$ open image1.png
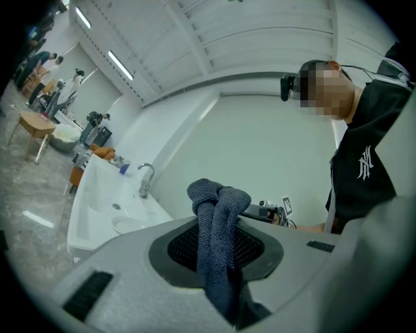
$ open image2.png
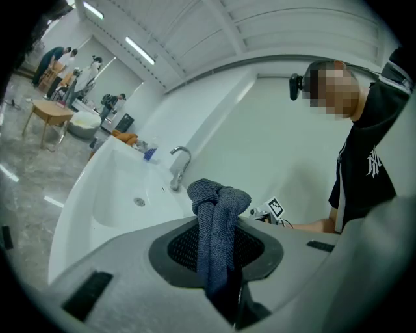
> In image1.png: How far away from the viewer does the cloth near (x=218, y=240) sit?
The cloth near (x=218, y=240) appears at a camera distance of 0.07 m.
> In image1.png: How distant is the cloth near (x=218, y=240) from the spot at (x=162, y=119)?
A straight line from the spot at (x=162, y=119) to the cloth near (x=218, y=240) would be 1.94 m long.
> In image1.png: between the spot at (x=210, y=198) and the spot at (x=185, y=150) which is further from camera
Looking at the spot at (x=210, y=198) and the spot at (x=185, y=150), the one further back is the spot at (x=185, y=150).
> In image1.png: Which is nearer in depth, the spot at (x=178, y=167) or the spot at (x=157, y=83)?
Of the spot at (x=178, y=167) and the spot at (x=157, y=83), the shallower in depth is the spot at (x=178, y=167).
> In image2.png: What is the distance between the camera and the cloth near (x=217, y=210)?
The cloth near (x=217, y=210) has a depth from the camera of 0.08 m.
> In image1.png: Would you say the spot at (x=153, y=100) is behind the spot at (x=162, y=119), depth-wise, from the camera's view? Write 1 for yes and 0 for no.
1
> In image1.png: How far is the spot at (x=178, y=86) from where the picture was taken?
Looking through the camera, the spot at (x=178, y=86) is about 2.14 m away.
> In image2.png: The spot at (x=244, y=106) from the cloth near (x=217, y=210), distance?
In the real scene, the spot at (x=244, y=106) and the cloth near (x=217, y=210) are separated by 1.22 m, point to point.
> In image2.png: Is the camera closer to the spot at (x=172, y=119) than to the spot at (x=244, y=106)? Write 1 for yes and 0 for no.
0
